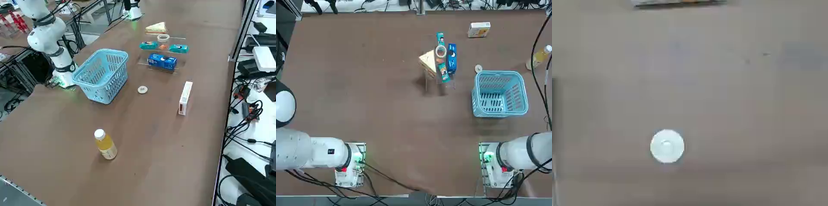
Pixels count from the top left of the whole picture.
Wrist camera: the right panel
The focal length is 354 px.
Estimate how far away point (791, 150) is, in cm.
63.0
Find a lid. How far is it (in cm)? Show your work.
Pixel: (669, 146)
Edges: (649, 146), (684, 146)
Size in the image = 684 - 649 = 35 px
True size ≈ 6.2 cm
Depth = focal length · true size / size in the image = 354 · 6.2 / 35 = 62.7 cm
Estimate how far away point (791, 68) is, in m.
0.610
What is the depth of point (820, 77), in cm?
61.1
